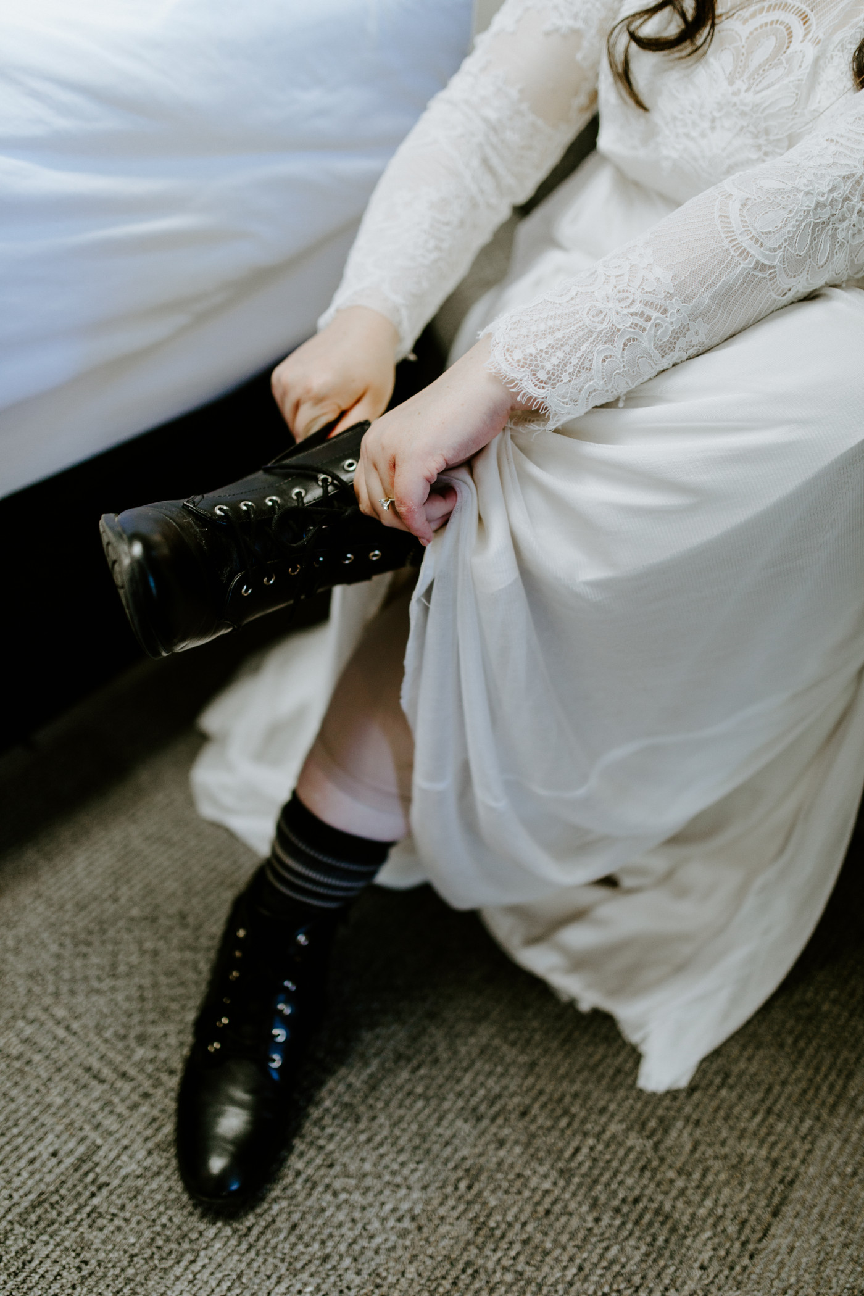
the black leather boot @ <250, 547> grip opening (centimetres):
8.5
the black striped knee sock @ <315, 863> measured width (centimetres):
9.2
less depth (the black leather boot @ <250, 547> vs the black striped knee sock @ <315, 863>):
black leather boot
